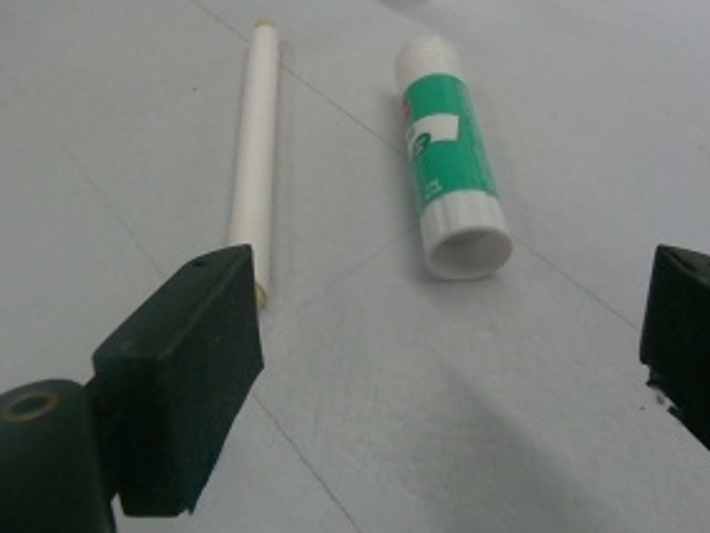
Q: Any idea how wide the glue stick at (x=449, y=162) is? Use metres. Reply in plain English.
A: 0.024 m, roughly.
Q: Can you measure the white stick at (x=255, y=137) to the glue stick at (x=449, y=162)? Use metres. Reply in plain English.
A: I get 0.073 m.
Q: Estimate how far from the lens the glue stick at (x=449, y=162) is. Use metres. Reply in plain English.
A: Somewhere near 0.164 m.
